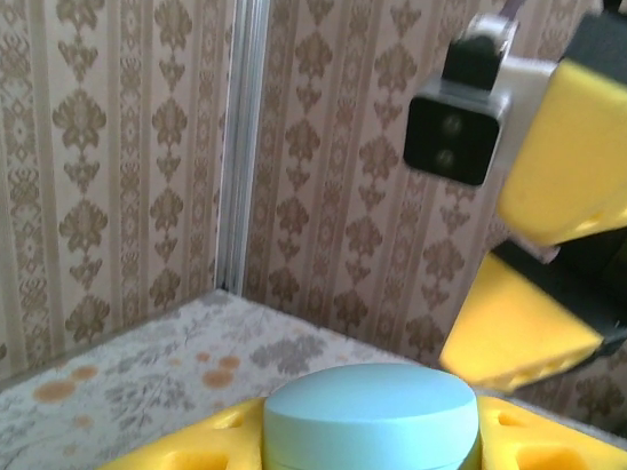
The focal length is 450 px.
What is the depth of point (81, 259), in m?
0.590
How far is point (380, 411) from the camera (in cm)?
6.7
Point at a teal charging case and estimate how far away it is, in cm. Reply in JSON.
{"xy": [372, 445], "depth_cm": 6.3}
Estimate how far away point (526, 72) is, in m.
0.183
